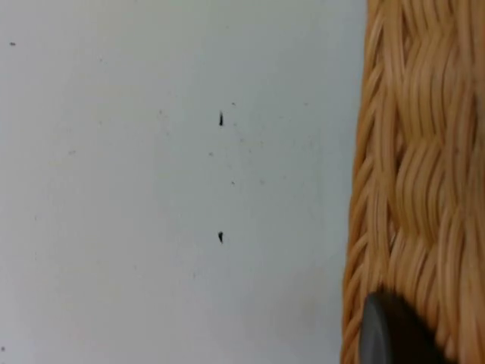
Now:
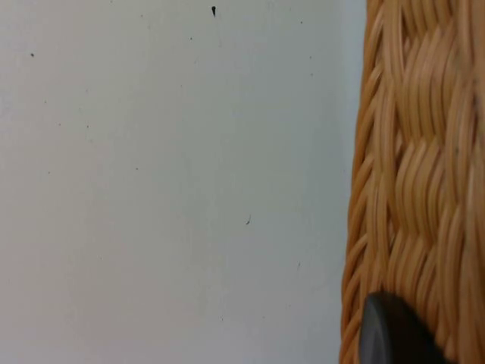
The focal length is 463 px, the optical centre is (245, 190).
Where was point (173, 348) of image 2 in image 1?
out of view
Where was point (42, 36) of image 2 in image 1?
[16, 320]
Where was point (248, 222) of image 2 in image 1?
out of view
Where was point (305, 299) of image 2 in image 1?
out of view
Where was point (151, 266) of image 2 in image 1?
out of view
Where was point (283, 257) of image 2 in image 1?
out of view
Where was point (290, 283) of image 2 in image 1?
out of view
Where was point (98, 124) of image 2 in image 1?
out of view
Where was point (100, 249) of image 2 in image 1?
out of view
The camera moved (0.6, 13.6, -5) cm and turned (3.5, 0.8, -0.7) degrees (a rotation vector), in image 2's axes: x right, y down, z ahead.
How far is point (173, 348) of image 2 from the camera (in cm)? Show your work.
Match in image 1: out of view, so can't triangulate
Depth by eye ≈ 26.0 cm
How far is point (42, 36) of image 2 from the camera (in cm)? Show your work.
Match in image 1: (16, 320)
Lens distortion: small
With the camera's turn undone = (16, 320) rotated by (-3.5, -0.8, 0.7) degrees = (2, 349)
Parallax in y = 349 - 36 = 313 px
Pixels from centre = 349 - 190 = 159 px
Depth = (focal length * move down - pixels from centre * move ahead) / parallax = (463 * 13.6 - 159 * (-5)) / 313 = (6296.8 - (-795)) / 313 = 7091.8 / 313 = 22.7 cm
